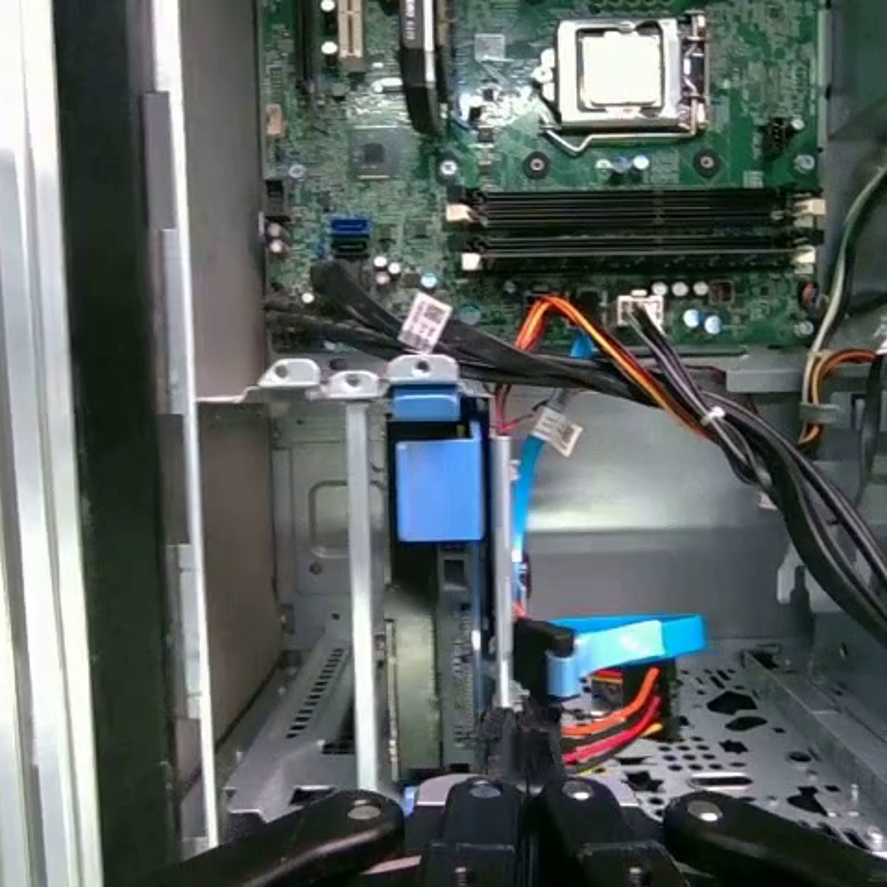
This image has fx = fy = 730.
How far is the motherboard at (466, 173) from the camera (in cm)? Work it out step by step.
Actual size: about 24.4 cm
Opposite edges: (265, 173), (819, 173)
Size in pixels = 819 - 265 = 554 px
Distance from the camera = focal length * actual size / size in pixels = 730 * 24.4 / 554 = 32.2 cm
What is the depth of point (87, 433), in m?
0.17
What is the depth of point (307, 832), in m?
0.10
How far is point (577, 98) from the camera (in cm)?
31.3
